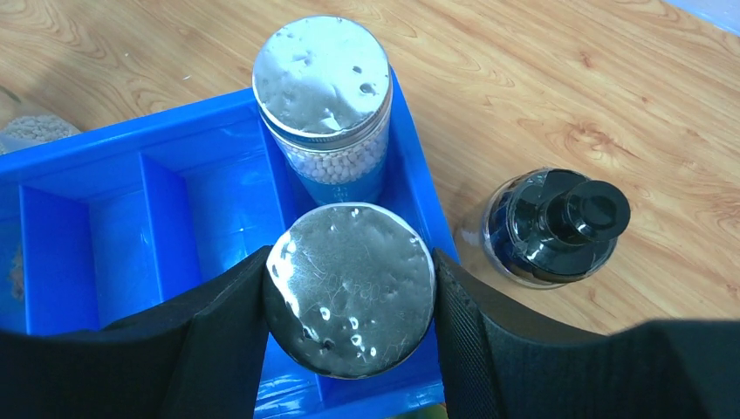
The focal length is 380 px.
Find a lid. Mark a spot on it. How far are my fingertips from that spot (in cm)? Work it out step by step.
Where the fingertips would meet: at (351, 256), depth ≈ 14.9 cm
Lid: at (349, 288), depth ≈ 11.9 cm
Ahead = object depth - fingertip depth = 11.9 - 14.9 = -3.0 cm
Right of the fingertips ≈ 0.0 cm
Down from the fingertips ≈ 0.6 cm
Straight-line distance = sqrt(ahead^2 + right^2 + down^2) = sqrt((-3.0)^2 + 0.0^2 + 0.6^2) = 3.1 cm
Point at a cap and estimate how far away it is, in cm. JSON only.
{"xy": [593, 209], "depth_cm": 14.7}
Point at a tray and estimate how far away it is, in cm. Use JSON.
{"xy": [113, 253], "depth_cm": 29.3}
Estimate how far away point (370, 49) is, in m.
0.152
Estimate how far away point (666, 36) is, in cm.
31.8
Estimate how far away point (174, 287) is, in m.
0.240
